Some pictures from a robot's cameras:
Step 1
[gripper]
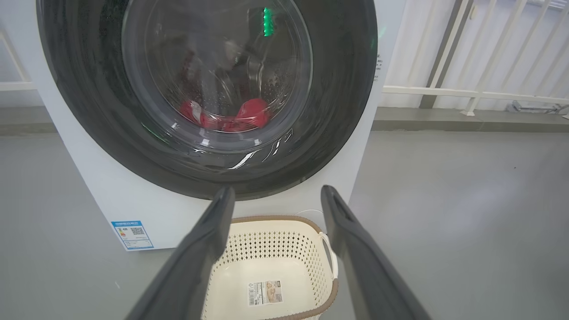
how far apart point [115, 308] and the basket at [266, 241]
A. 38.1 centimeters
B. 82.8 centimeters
A
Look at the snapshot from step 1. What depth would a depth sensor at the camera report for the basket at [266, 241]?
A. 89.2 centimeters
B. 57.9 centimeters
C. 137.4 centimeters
B
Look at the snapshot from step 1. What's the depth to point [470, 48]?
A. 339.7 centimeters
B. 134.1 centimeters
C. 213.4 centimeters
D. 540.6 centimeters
B
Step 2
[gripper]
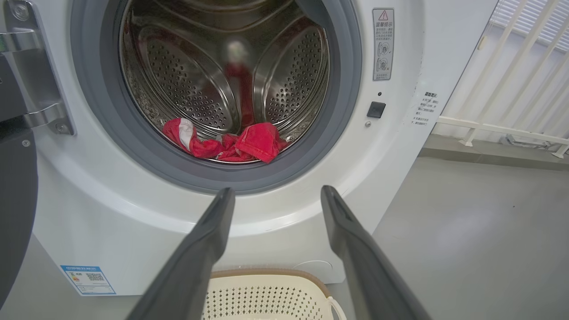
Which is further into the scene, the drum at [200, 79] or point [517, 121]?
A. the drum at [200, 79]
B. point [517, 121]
B
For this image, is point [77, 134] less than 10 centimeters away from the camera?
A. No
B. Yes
A
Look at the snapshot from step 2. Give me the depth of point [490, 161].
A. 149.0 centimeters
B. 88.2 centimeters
A
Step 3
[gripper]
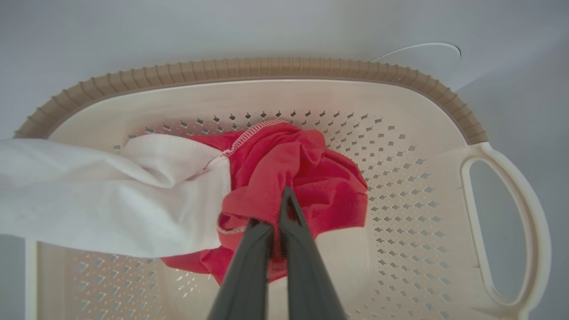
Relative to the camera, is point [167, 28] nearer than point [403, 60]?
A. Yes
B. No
A
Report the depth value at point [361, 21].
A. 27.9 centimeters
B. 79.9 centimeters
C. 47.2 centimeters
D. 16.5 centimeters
D
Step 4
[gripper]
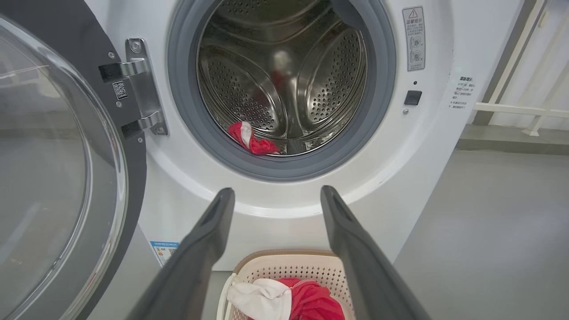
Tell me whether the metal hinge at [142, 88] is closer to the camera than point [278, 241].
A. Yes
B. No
A
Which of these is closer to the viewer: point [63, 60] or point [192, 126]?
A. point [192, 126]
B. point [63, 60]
B
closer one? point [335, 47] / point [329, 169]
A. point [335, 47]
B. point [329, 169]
B
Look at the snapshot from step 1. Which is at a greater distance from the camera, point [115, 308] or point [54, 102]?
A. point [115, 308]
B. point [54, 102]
A
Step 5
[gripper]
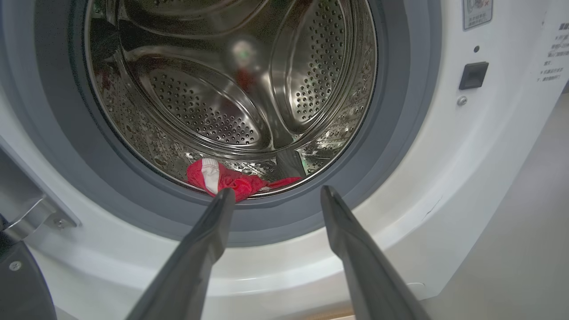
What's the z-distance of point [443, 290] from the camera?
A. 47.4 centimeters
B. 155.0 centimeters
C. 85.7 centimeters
A
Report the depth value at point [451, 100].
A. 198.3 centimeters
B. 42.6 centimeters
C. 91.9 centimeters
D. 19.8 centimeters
D
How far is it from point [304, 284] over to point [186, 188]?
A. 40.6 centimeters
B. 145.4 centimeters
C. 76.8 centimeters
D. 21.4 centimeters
D
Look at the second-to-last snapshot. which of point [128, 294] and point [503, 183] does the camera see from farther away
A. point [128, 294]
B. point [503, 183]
B
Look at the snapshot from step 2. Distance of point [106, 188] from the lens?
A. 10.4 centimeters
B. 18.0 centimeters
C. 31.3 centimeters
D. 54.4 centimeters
C
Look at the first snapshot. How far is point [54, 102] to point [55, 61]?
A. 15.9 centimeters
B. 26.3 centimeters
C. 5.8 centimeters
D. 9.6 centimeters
D
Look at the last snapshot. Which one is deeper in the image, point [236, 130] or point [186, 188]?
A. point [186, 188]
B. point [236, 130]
B
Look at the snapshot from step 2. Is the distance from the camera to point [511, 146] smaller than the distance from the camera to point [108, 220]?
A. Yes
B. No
B
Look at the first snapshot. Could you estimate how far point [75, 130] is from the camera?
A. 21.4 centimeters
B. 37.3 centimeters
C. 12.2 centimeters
B
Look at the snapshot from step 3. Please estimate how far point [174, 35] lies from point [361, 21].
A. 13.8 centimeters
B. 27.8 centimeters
A
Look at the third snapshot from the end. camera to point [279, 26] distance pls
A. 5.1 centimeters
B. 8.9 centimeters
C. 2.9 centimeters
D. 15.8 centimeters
D
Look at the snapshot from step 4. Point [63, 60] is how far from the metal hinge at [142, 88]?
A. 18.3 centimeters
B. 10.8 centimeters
B
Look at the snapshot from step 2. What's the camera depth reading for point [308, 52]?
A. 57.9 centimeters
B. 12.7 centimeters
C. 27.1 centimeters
A
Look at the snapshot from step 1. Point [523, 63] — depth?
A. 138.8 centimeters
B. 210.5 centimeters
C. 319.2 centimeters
A
